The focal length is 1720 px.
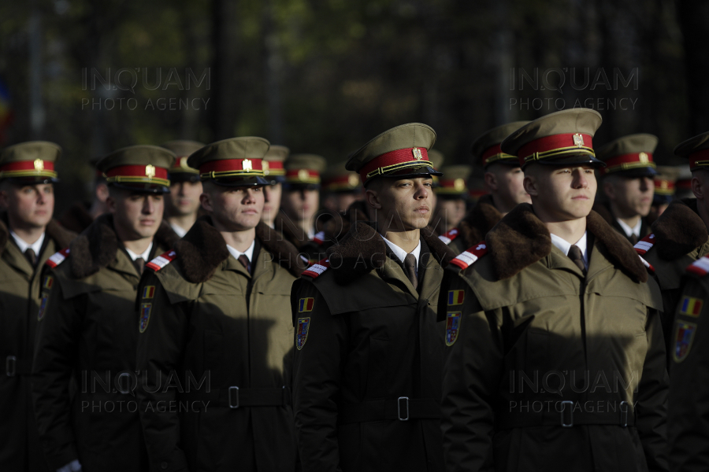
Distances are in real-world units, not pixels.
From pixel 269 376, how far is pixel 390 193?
1.82 meters

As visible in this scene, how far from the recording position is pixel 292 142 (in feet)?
251

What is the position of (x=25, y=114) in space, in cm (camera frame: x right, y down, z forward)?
(-1232, -456, 6456)

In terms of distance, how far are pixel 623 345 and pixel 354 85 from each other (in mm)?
59181

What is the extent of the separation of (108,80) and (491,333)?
2125 inches

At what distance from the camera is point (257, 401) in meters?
10.3

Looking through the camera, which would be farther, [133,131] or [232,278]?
[133,131]

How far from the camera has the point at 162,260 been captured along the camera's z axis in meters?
10.7

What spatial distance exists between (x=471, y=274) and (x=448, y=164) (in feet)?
161

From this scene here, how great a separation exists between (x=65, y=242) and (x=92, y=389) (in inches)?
121

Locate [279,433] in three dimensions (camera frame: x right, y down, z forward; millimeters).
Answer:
(-447, 1177, 10234)

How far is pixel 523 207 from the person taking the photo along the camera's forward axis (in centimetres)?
830

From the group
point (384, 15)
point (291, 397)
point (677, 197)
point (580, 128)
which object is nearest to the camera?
point (580, 128)

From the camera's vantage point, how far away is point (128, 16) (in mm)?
58781

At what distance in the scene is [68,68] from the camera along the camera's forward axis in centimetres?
6812

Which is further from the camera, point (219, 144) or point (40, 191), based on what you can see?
point (40, 191)

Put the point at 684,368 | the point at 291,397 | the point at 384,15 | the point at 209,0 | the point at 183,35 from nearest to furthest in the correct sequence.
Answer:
the point at 684,368 → the point at 291,397 → the point at 209,0 → the point at 384,15 → the point at 183,35

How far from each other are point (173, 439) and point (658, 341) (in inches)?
125

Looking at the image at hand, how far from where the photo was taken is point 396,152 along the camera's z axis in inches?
363

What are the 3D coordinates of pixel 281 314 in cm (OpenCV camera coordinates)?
(-46, 49, 1082)

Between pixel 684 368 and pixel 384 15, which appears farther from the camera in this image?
pixel 384 15

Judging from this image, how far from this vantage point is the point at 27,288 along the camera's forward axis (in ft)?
45.4

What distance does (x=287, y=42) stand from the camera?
73562 mm
